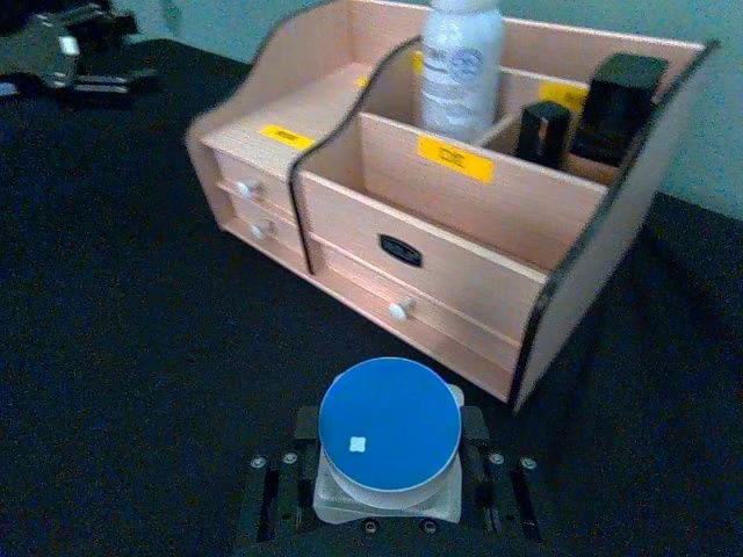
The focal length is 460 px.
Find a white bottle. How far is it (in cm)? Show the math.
Pixel: (462, 34)
Opposite edges: (424, 69), (498, 71)
Apparent size = √((498 − 424)² + (71 − 69)²) = 74 px
True size ≈ 4.1 cm
Distance from the camera = focal length × true size ÷ apparent size = 460 × 4.1 ÷ 74 = 25.5 cm
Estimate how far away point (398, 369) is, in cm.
15.5
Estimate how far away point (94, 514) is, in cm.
23.2
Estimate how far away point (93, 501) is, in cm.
23.7
